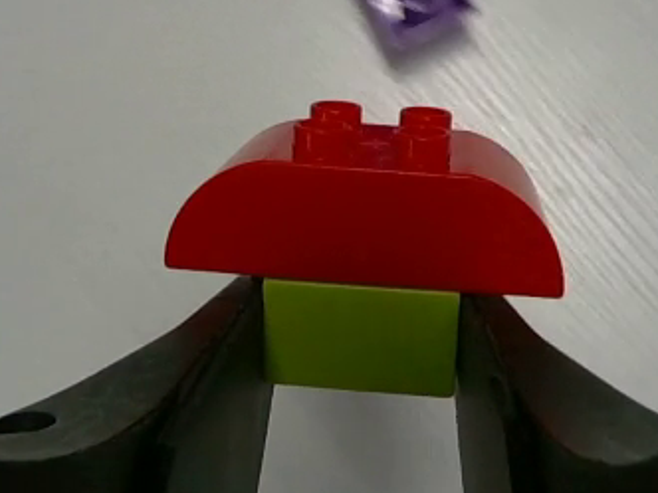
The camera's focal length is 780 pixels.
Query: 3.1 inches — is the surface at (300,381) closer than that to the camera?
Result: no
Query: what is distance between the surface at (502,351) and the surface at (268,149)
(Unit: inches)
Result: ~2.0 inches
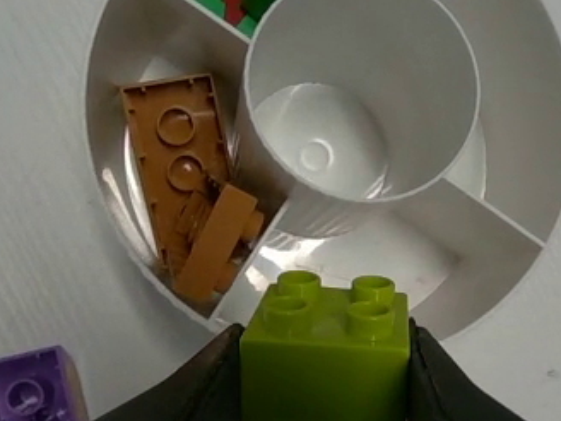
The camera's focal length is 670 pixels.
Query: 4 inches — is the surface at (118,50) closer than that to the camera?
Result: no
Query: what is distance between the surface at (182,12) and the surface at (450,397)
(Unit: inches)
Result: ~5.8 inches
